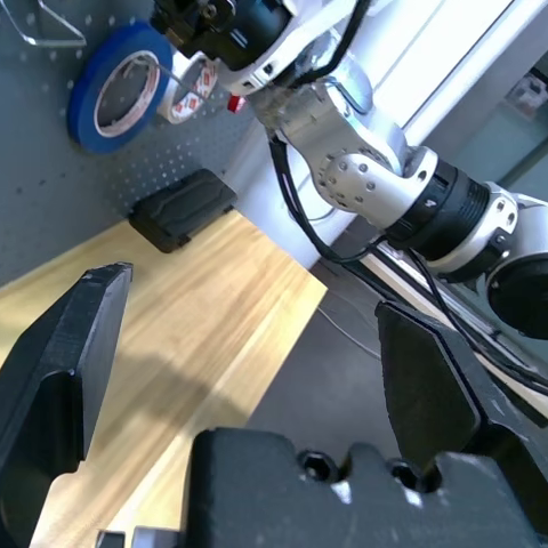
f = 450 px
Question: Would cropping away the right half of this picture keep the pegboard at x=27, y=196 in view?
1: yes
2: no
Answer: 1

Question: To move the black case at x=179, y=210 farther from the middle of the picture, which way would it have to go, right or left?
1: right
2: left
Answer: 2

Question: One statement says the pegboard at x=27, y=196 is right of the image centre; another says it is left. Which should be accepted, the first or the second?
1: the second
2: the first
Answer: 1

